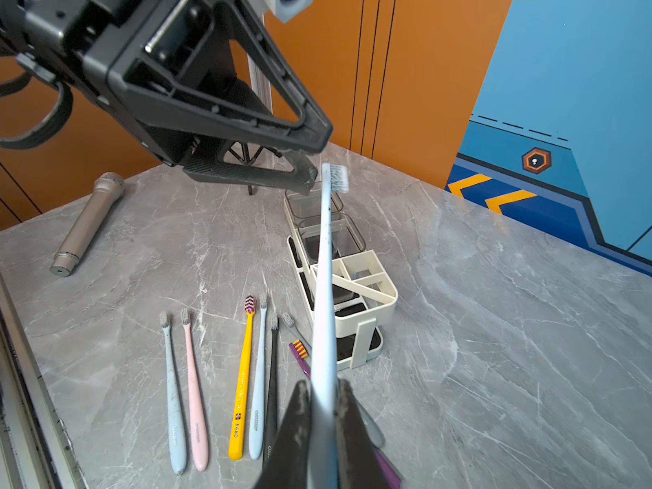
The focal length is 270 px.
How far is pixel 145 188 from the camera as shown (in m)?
0.601

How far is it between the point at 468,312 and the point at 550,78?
376mm

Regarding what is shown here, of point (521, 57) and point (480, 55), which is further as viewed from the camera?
point (480, 55)

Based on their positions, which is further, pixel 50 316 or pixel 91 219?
pixel 91 219

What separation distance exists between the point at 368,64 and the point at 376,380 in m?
0.602

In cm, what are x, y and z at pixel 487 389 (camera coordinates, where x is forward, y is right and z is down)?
(34.0, 19.7, 16.5)

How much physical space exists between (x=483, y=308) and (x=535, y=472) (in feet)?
0.606

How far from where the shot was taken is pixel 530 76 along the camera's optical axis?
45.4 cm

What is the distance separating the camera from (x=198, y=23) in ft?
0.358

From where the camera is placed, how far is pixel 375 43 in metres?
0.580

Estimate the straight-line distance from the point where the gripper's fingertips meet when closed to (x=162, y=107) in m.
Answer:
0.116

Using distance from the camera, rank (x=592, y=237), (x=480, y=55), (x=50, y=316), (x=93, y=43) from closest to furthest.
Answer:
(x=93, y=43), (x=50, y=316), (x=480, y=55), (x=592, y=237)

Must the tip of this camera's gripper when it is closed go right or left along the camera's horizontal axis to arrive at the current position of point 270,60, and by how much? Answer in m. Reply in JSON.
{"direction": "left", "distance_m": 0.024}

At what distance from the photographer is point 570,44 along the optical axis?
1.339 feet

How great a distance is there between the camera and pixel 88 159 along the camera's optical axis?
1.951 feet

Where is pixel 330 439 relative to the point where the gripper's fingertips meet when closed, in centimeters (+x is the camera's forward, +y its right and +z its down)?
(-1.6, 0.2, 0.4)

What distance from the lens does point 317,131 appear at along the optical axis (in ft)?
0.402

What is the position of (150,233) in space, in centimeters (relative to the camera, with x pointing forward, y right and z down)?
(50.6, -32.6, -1.9)

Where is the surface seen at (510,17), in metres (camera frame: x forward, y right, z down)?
(0.432, 0.294, -0.337)

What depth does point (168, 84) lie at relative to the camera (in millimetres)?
103

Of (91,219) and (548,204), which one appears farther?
(548,204)

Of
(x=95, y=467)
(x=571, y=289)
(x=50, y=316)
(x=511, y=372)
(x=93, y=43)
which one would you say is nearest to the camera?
(x=93, y=43)

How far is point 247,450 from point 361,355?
152mm

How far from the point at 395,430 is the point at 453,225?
372 mm

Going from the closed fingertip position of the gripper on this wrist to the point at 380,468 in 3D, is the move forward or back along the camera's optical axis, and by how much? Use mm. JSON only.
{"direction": "back", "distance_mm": 34}

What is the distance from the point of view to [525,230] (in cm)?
54.1

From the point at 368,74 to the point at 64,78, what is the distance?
2.020 ft
